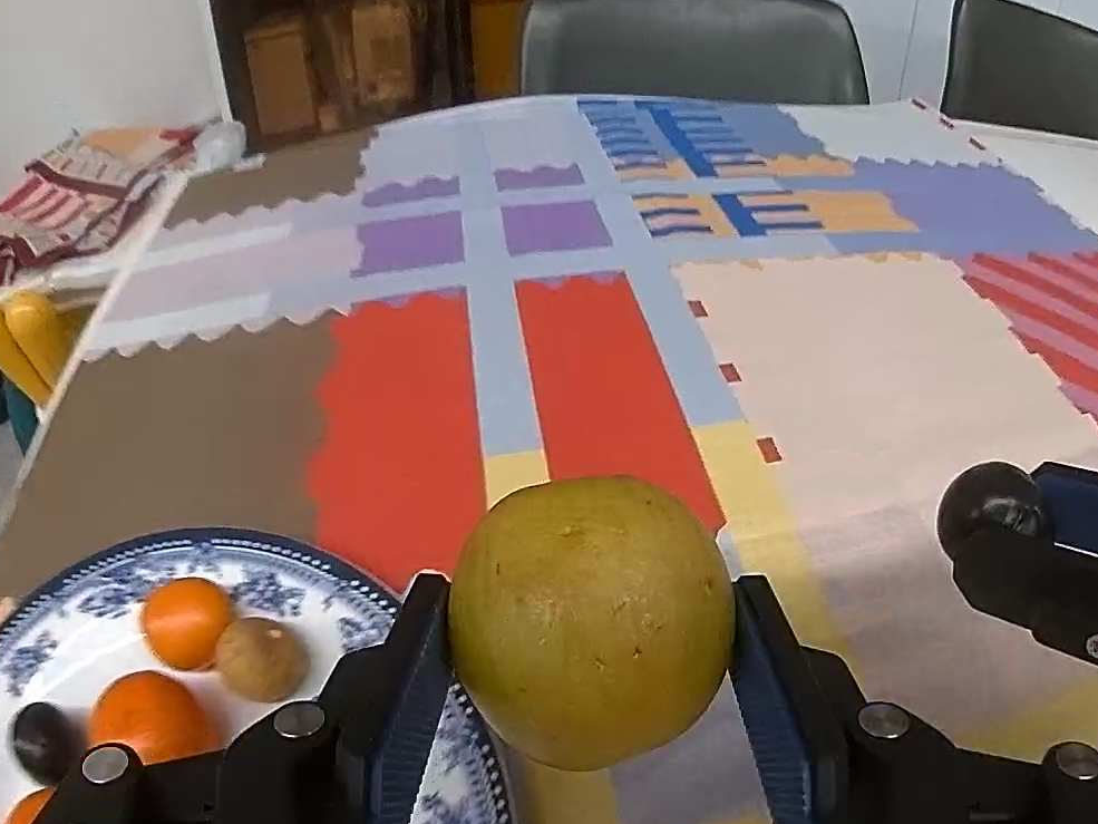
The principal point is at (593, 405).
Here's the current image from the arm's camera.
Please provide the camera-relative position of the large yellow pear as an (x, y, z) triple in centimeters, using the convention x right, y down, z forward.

(0.0, 2.6, 9.6)

